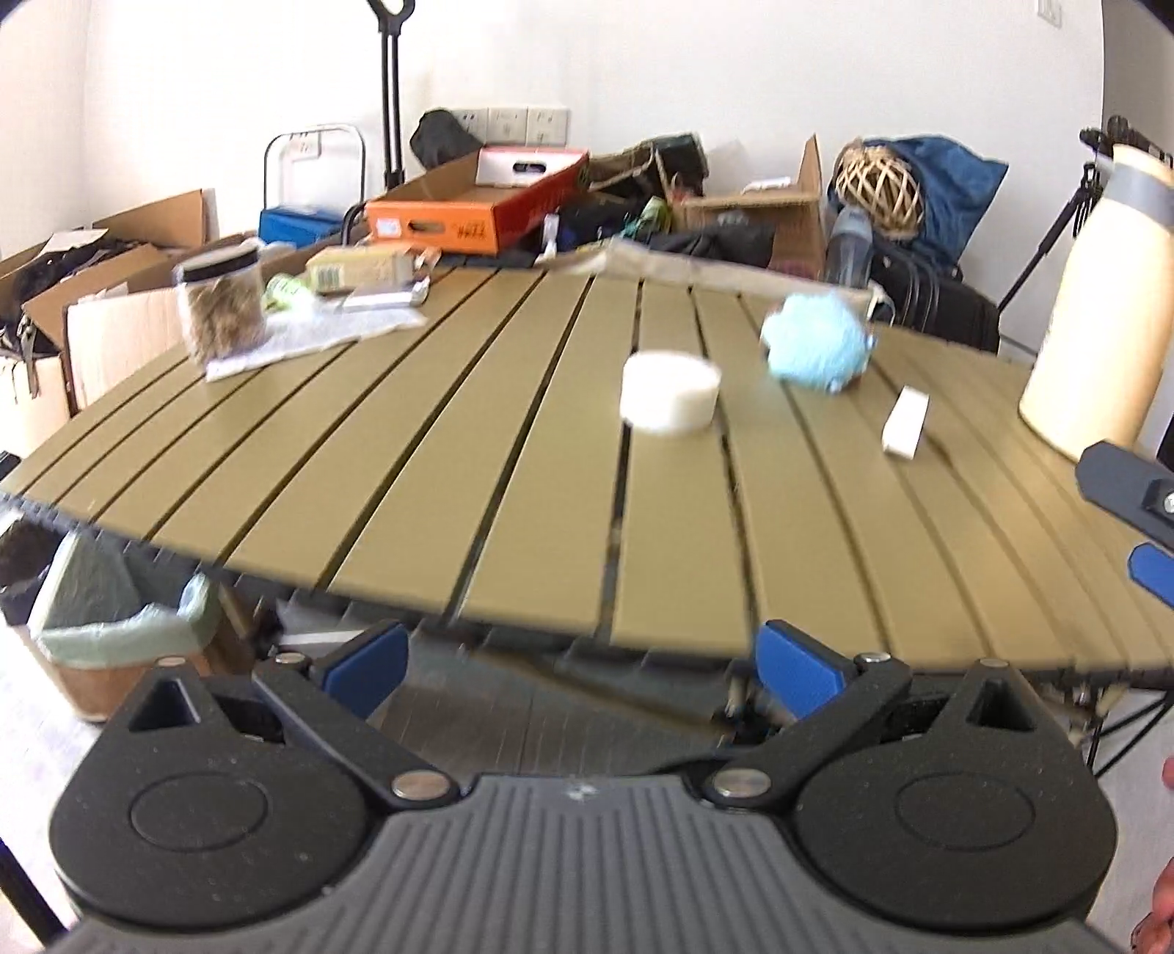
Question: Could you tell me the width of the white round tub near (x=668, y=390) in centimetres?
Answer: 6.0 centimeters

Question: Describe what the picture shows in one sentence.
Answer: A gripper with blue pads faces a slatted tan table holding a few objects, including a fluffy light-blue item, a round white object and a jar with a dark lid, with boxes and bags piled up against a white wall behind it.

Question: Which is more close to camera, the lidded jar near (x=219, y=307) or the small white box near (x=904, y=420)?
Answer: the small white box

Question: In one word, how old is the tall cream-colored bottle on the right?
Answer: Unknown

